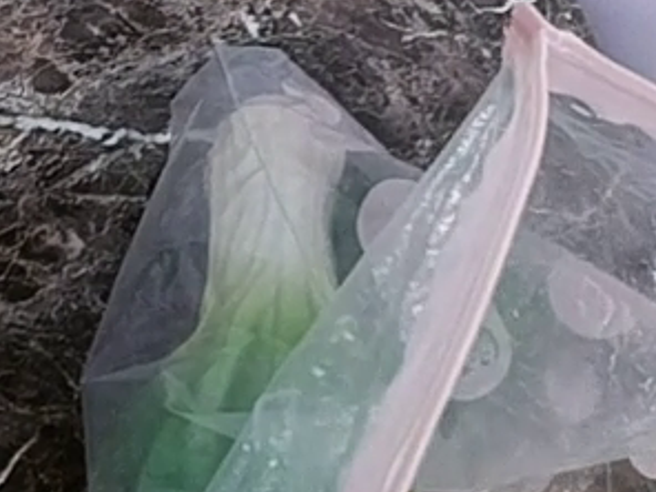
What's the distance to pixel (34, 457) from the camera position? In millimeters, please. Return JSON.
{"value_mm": 238}

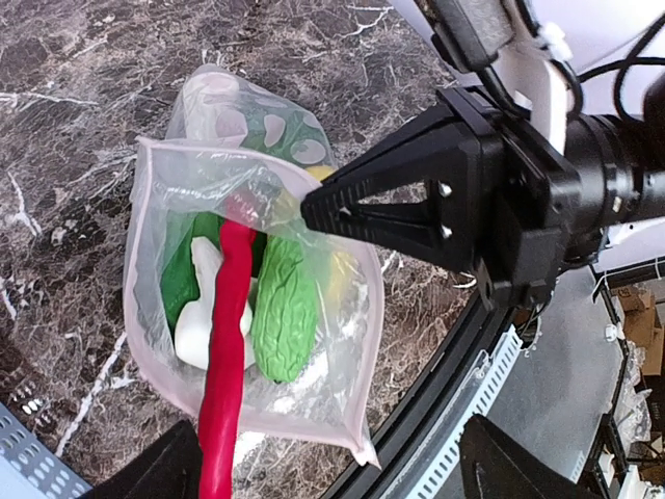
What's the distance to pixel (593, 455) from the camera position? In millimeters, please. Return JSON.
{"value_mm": 513}

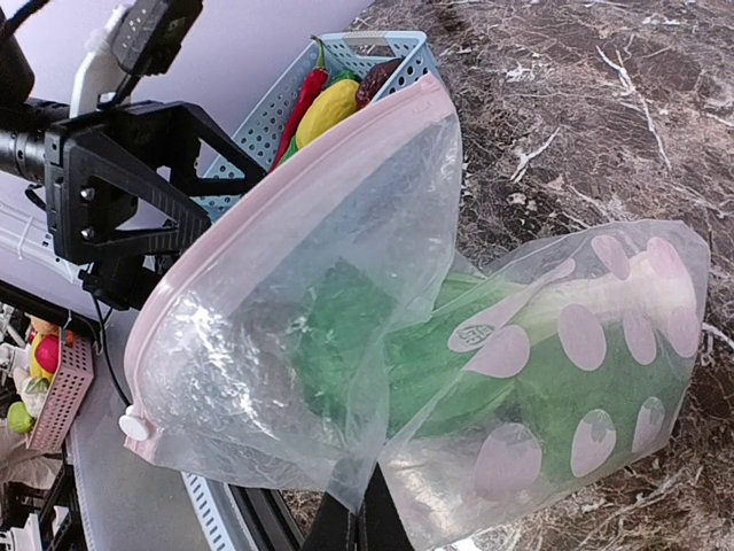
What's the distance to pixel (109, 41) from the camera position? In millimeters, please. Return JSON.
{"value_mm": 147}

